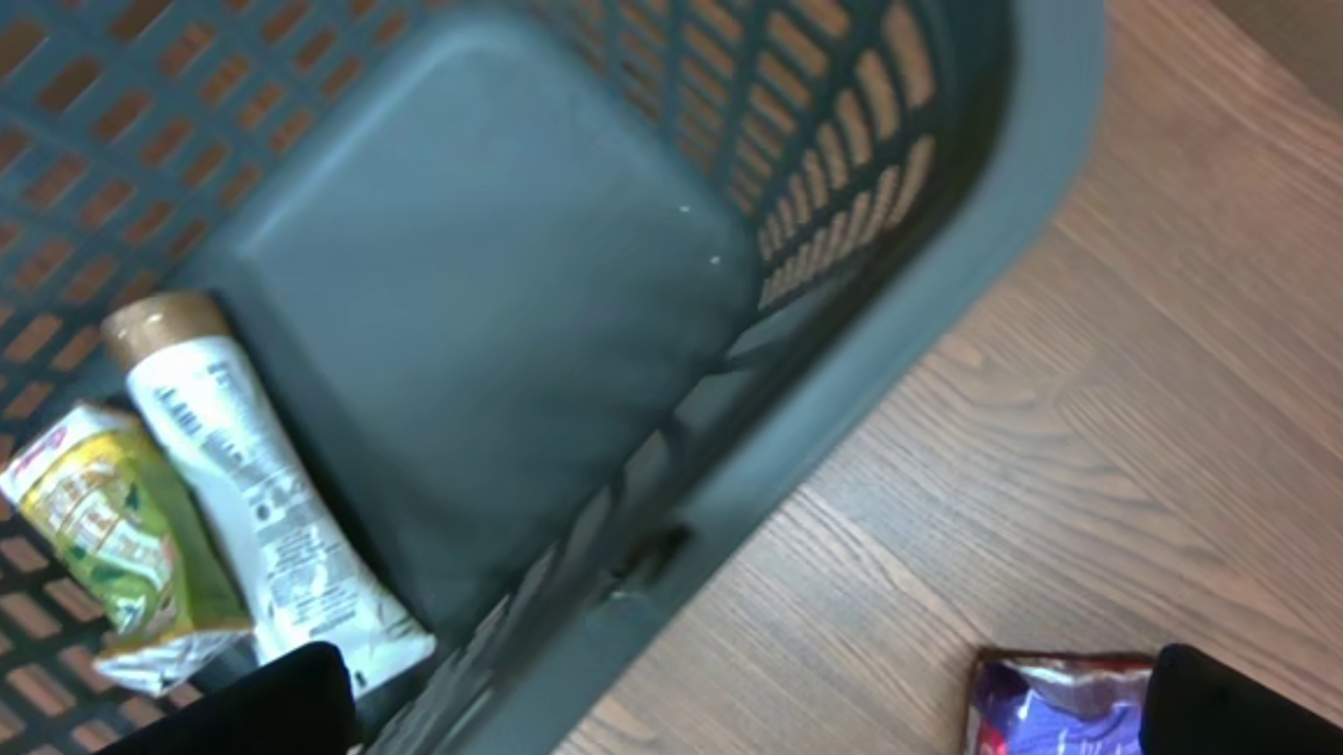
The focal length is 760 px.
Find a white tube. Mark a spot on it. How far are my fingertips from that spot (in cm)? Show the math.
Where the fingertips would meet: at (726, 687), depth ≈ 9.5 cm
White tube: at (310, 588), depth ≈ 34.5 cm
Ahead = object depth − fingertip depth = 34.5 − 9.5 = 25.0 cm
Right of the fingertips ≈ -19.4 cm
Down from the fingertips ≈ 4.4 cm
Straight-line distance = √(ahead² + right² + down²) = √(25.0² + (-19.4)² + 4.4²) = 31.9 cm
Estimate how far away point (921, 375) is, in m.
0.435
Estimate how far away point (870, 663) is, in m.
0.430
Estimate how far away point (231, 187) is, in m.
0.359
